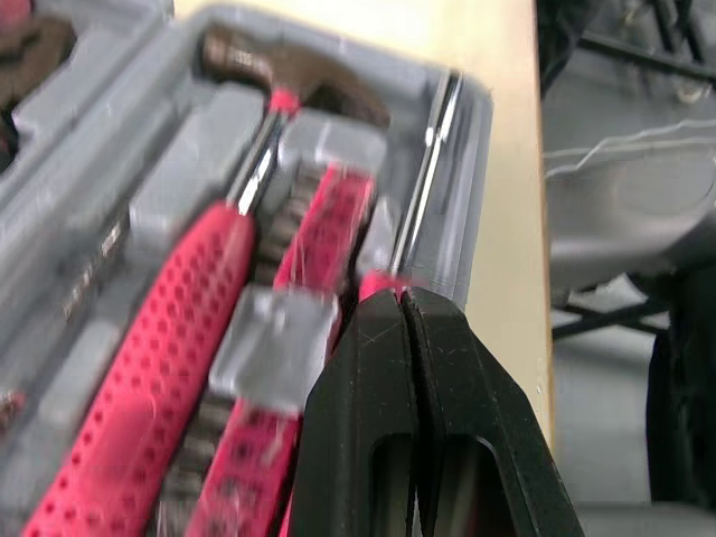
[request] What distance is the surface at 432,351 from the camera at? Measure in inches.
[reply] 2.6 inches.
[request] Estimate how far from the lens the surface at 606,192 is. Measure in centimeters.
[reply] 31.2 centimeters.
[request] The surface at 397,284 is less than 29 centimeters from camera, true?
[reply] Yep.
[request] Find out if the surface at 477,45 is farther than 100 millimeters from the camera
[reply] Yep.
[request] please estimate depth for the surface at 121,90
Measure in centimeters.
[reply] 14.4 centimeters.
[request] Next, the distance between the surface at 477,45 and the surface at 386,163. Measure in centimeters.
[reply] 12.3 centimeters.
